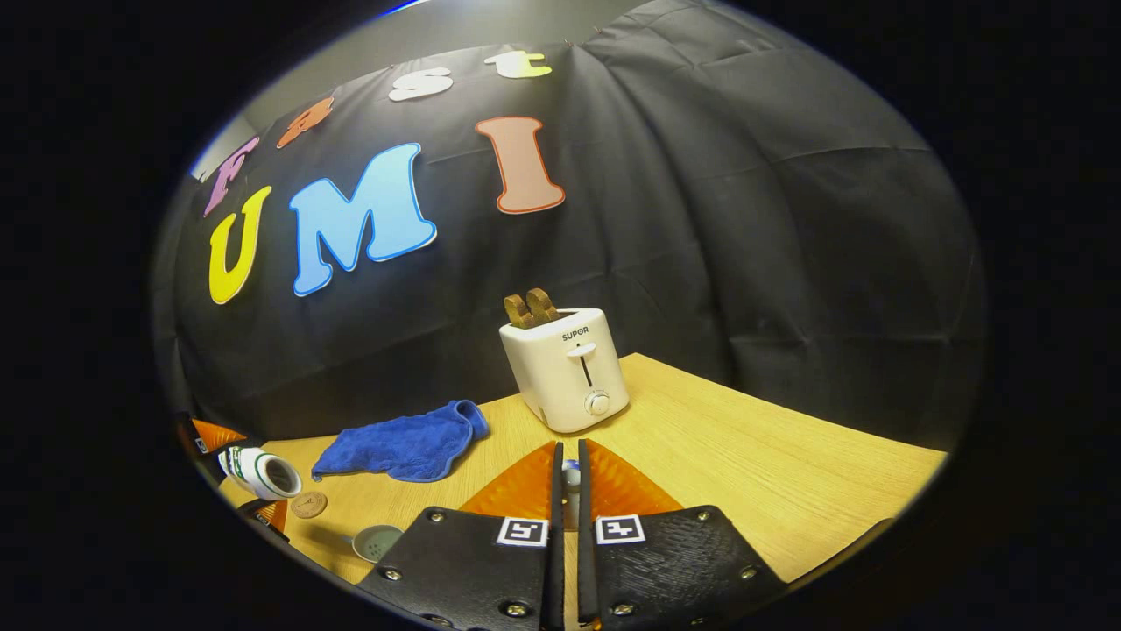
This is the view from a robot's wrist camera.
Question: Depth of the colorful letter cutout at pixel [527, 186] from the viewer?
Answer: About 22 in

